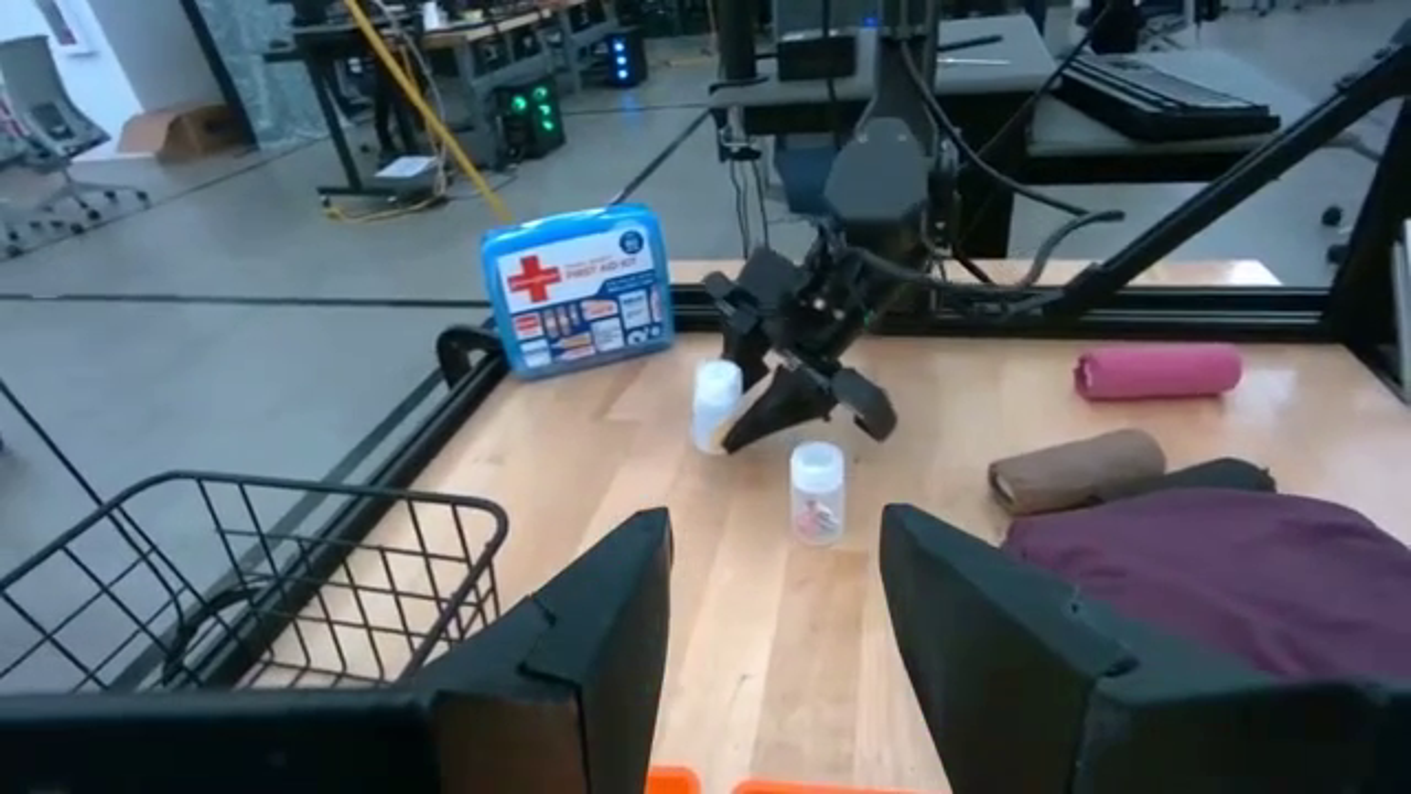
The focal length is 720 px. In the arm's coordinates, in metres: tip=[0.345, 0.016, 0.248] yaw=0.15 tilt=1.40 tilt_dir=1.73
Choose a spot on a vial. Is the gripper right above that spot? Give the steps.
Vial: at (717, 406)
Where the gripper would land: below the picture
Gap right in the picture ~ -0.022 m
Gap up in the picture ~ 0.355 m
Picture right, in the arm's axes = (cos(yaw), sin(yaw)) = (cos(0.15), sin(0.15)) = (0.989, 0.149)
Picture up, in the arm's axes = (-sin(yaw), cos(yaw)) = (-0.149, 0.989)
Move = gap right * picture right + gap up * picture up = -0.022 * (0.989, 0.149) + 0.355 * (-0.149, 0.989) = (-0.075, 0.348) m
New position = tip + move = (0.345, 0.016) + (-0.075, 0.348) = (0.270, 0.364) m
Length of the move = sqrt((-0.075)**2 + 0.348**2) = 0.356 m
Lined up (within 0.02 m)? 0.356 >= 0.02, so no
